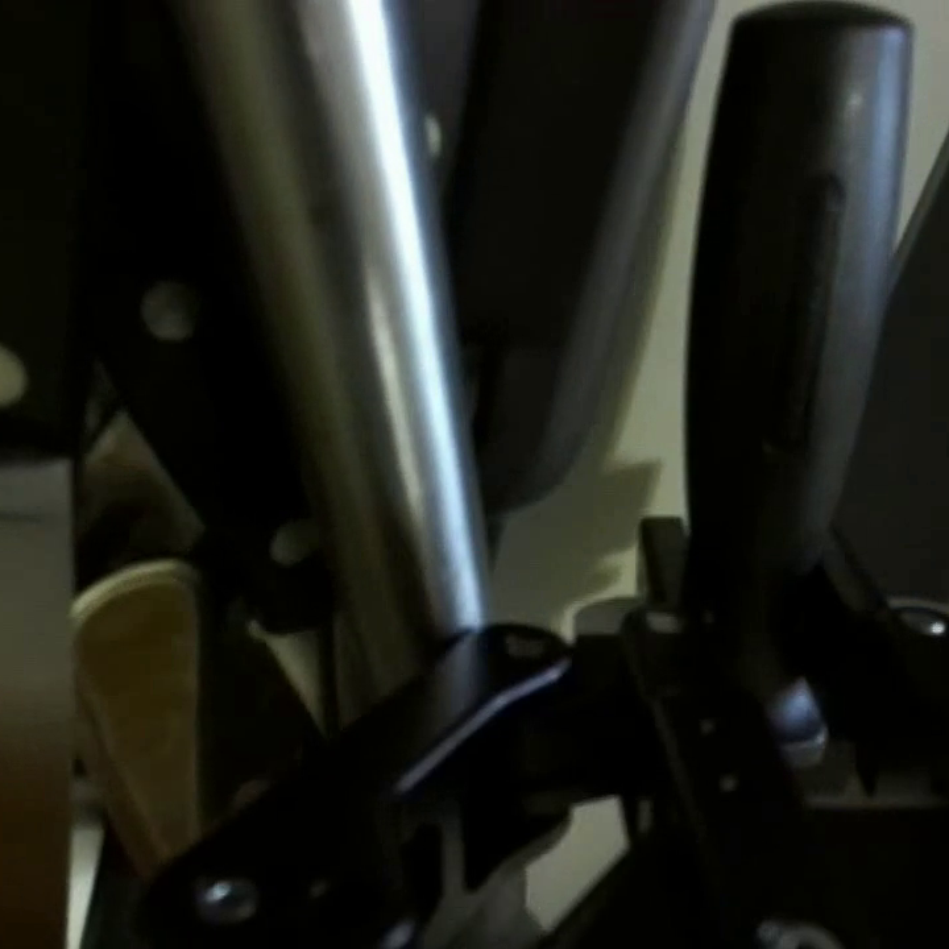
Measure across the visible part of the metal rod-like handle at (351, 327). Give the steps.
Actual size ~ 1.9 cm
Edges: (271, 349), (448, 302)
Apparent size = sqrt((448 - 271)**2 + (349 - 302)**2) = 183 px
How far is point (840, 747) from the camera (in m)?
0.135
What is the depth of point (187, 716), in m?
0.144
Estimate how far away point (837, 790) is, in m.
0.132
